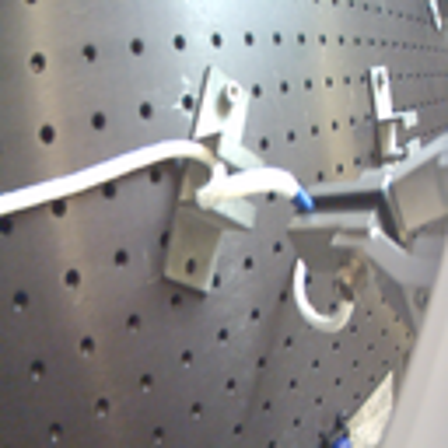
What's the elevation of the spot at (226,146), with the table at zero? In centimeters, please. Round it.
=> 3 centimeters
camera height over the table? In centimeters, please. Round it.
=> 17 centimeters
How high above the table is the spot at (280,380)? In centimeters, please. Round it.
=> 0 centimeters
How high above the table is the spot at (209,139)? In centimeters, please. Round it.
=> 2 centimeters
